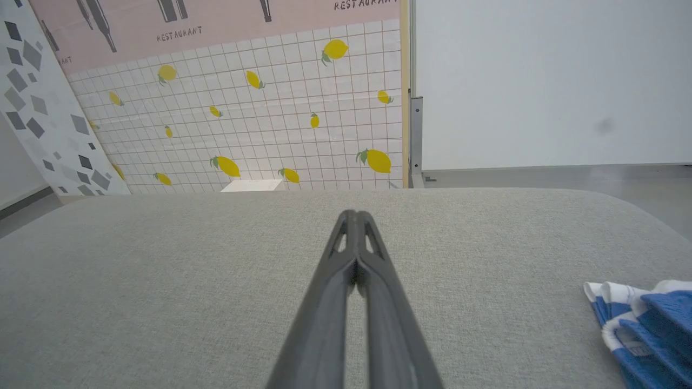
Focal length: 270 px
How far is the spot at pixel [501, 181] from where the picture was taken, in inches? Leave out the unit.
40.1
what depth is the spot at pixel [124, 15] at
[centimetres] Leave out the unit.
80.2
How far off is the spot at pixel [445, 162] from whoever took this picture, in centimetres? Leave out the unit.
104.1
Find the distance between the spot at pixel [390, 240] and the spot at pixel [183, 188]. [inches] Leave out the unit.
44.0
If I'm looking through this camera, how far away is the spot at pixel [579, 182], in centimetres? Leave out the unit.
96.4
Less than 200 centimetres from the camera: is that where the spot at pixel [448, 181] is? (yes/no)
Yes.
